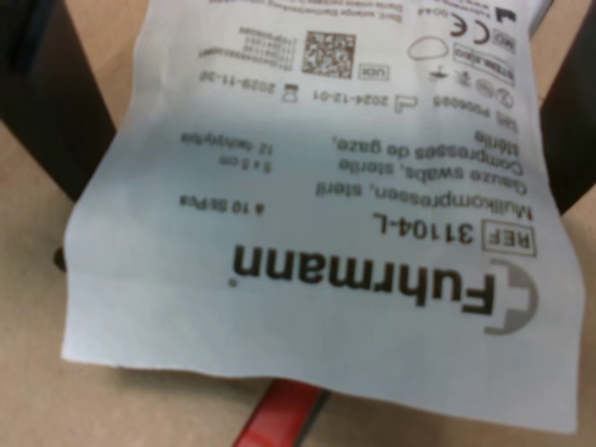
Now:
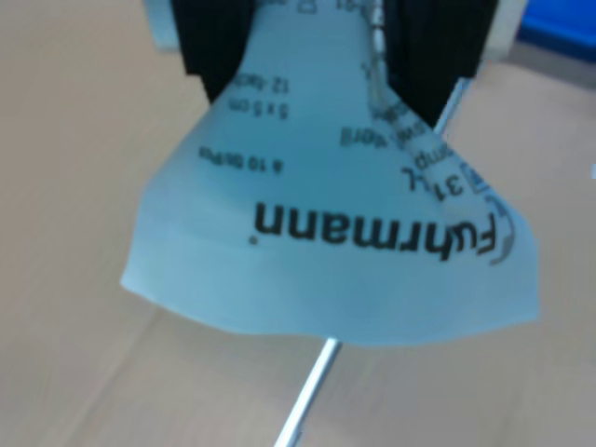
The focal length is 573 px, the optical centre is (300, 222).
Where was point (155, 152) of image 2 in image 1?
out of view
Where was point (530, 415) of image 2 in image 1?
out of view
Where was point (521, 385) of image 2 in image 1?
out of view
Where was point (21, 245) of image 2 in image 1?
out of view
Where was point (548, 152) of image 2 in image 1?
out of view
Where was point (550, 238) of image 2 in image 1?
out of view
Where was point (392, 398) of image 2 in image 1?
out of view
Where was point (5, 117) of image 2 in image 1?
out of view
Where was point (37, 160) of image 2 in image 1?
out of view
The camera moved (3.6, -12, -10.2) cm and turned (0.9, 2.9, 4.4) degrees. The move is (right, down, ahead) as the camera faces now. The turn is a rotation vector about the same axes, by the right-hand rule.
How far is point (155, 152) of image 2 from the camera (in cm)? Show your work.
In image 1: out of view, so can't triangulate
Depth by eye: about 30.7 cm
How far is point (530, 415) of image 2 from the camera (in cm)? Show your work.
In image 1: out of view, so can't triangulate
Depth by eye: about 23.8 cm
